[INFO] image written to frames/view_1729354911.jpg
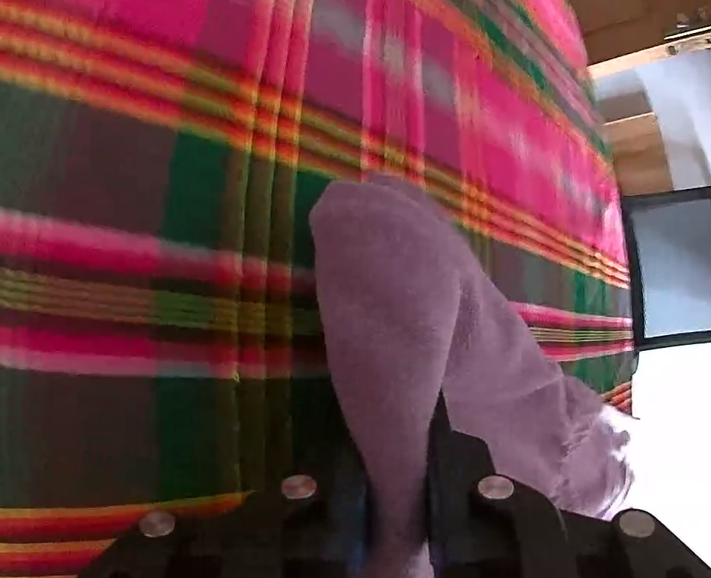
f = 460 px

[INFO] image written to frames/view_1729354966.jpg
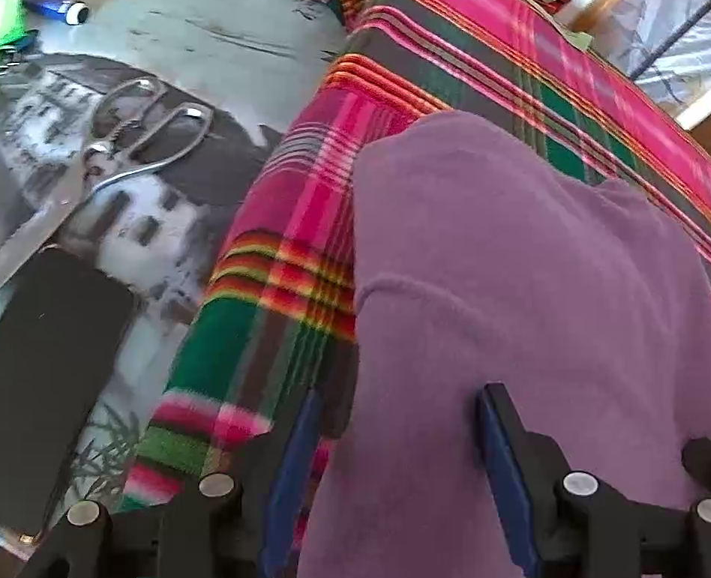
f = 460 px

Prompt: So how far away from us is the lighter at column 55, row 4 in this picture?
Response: about 0.294 metres

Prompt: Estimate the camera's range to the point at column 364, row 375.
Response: about 0.117 metres

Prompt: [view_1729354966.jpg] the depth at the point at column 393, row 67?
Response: about 0.245 metres

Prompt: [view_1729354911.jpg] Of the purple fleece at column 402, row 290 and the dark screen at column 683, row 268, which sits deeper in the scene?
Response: the dark screen

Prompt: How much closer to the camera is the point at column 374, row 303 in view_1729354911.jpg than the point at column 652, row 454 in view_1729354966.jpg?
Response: 0.037 metres

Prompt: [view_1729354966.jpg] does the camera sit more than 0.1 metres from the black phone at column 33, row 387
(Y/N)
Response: Y

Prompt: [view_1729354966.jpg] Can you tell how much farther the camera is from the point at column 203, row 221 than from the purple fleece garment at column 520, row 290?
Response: about 0.160 metres

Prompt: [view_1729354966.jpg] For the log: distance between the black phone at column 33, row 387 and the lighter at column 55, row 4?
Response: about 0.338 metres

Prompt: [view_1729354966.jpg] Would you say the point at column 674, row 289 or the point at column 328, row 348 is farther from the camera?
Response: the point at column 674, row 289

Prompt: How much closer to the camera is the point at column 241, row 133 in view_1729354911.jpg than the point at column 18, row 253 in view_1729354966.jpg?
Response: 0.079 metres

